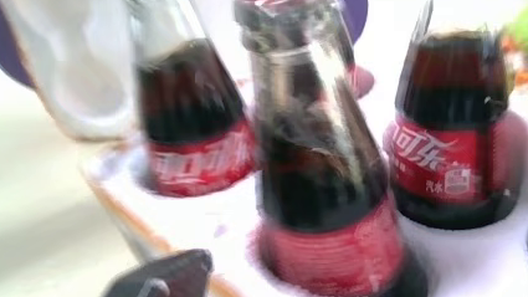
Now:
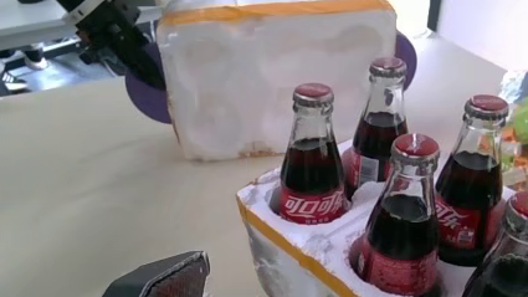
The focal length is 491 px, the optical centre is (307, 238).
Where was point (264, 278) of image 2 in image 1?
hidden
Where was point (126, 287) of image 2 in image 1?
on the gripper
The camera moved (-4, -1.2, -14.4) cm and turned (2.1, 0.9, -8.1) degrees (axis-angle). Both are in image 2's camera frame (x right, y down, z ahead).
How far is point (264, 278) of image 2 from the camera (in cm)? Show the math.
Same point in image 1: hidden, so can't triangulate
Depth ~ 39.8 cm
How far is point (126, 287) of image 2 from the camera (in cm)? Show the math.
Same point in image 1: it moves with the camera, so can't triangulate
Depth ~ 7.7 cm
